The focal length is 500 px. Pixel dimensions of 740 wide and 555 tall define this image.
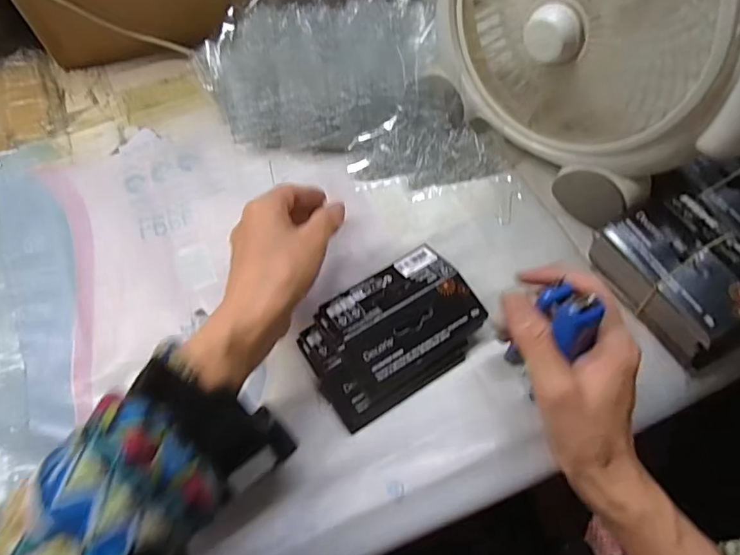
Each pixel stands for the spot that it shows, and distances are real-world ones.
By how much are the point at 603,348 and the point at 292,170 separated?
11.16 inches

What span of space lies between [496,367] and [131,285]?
290mm

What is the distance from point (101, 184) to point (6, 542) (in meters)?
0.31

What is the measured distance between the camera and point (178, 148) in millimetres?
446

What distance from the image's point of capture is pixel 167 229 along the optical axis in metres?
0.41

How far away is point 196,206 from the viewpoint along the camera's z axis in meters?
0.42

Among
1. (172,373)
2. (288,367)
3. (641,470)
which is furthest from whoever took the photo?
(288,367)

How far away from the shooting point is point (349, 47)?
44.1 centimetres

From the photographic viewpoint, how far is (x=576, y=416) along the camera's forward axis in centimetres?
28.7

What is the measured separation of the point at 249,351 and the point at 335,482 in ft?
0.38

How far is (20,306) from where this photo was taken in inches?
15.02

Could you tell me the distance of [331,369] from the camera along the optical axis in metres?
0.36

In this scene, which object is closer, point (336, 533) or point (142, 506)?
point (142, 506)

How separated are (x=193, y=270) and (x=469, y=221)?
0.23m

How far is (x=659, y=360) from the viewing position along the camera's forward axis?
378 millimetres

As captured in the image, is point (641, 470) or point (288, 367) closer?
point (641, 470)

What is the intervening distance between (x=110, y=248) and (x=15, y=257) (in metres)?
0.08

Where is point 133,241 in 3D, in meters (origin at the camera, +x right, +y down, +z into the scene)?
(-0.201, -0.031, 0.405)

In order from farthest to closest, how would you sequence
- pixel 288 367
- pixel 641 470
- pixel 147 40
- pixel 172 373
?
pixel 147 40
pixel 288 367
pixel 641 470
pixel 172 373

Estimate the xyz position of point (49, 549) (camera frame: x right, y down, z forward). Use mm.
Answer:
(-131, 110, 199)

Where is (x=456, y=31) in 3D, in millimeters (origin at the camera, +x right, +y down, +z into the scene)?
(69, -203, 402)

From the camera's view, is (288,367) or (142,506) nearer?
(142,506)

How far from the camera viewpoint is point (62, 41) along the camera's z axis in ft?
1.48
